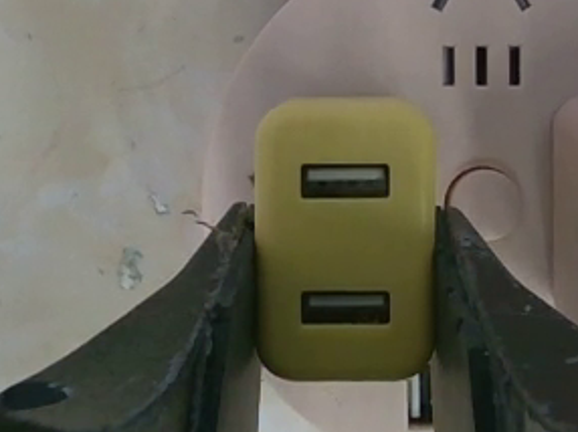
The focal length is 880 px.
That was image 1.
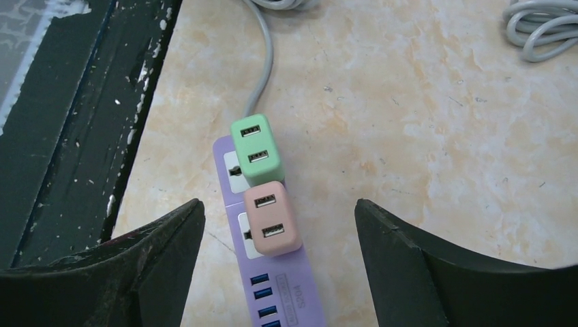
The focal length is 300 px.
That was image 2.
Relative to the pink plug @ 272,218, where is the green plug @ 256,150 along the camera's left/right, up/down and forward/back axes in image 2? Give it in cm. 1.1 left; 3.9 up; 1.4 forward
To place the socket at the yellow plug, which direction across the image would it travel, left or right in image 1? left
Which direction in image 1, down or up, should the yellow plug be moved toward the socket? up
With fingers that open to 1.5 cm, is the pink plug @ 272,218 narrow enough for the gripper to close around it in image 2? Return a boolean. False
